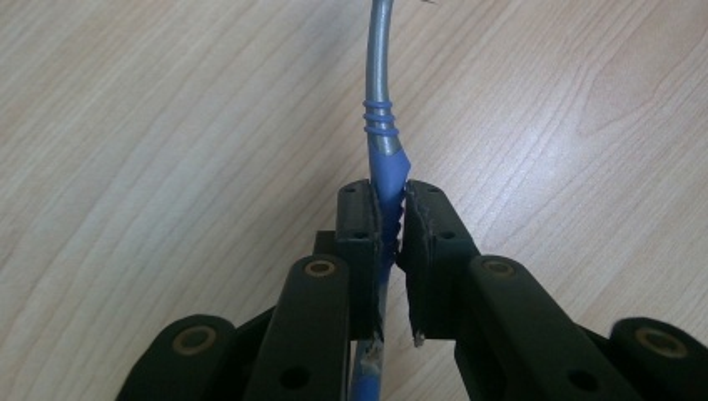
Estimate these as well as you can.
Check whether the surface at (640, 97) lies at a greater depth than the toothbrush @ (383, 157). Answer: yep
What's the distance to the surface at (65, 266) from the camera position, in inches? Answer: From the lens, the surface at (65, 266) is about 5.2 inches away.
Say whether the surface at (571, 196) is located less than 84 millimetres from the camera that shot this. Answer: nope
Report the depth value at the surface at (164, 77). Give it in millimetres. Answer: In camera coordinates, the surface at (164, 77) has a depth of 133 millimetres.
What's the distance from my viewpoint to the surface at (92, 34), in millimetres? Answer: The distance from the camera to the surface at (92, 34) is 132 millimetres.
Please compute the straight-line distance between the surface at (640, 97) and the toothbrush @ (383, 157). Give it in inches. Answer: The actual distance between the surface at (640, 97) and the toothbrush @ (383, 157) is close to 4.6 inches.
